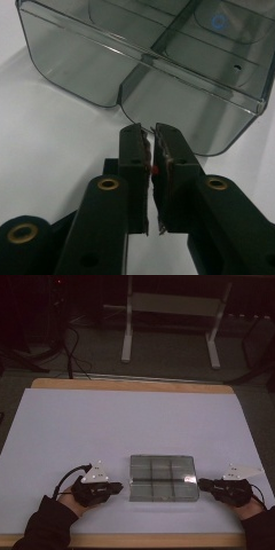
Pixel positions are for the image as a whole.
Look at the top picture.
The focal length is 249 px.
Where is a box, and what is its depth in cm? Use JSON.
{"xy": [157, 56], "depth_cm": 10.1}
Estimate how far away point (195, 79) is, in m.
0.100
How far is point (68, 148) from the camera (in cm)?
12.9
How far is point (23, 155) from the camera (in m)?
0.124
